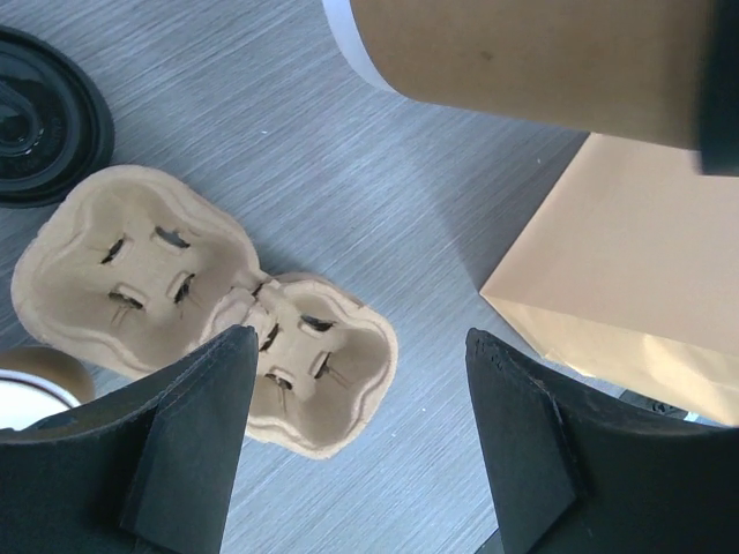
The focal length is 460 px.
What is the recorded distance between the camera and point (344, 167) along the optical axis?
1.117ft

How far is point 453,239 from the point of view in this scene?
1.279 feet

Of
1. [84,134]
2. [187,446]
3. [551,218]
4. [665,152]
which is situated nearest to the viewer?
[187,446]

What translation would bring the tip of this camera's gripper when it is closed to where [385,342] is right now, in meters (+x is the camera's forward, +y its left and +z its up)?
(0.149, -0.013, -0.023)

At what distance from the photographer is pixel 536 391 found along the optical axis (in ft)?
0.29

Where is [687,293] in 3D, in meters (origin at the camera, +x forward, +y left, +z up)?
(0.267, -0.189, -0.008)

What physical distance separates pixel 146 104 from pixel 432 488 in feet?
1.27

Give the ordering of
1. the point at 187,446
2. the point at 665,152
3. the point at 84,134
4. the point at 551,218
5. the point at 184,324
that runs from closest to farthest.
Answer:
1. the point at 187,446
2. the point at 84,134
3. the point at 184,324
4. the point at 665,152
5. the point at 551,218

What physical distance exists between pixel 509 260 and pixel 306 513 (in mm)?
275

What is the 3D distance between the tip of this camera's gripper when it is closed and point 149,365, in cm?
15.5

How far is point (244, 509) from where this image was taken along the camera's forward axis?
34.4 cm

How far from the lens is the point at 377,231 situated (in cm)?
35.9

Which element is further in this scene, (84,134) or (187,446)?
(84,134)

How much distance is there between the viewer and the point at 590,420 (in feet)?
0.23

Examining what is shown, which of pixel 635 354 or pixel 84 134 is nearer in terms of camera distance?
pixel 84 134

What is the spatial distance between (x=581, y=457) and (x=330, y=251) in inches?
11.25

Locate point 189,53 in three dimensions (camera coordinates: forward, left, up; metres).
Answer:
(0.287, 0.115, 0.144)

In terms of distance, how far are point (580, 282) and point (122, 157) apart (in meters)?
0.32

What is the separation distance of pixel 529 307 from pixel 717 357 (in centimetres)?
13.0

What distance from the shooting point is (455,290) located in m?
0.40

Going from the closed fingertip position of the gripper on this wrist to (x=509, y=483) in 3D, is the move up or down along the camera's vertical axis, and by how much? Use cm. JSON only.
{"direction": "down", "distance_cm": 3.0}

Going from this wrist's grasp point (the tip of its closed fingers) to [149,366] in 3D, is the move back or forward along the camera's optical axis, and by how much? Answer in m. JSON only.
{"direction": "forward", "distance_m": 0.096}

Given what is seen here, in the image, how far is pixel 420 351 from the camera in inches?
15.41

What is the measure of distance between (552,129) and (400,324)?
232 mm

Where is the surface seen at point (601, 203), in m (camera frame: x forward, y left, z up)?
(0.369, -0.189, 0.062)

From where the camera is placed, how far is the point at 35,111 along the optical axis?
222 millimetres
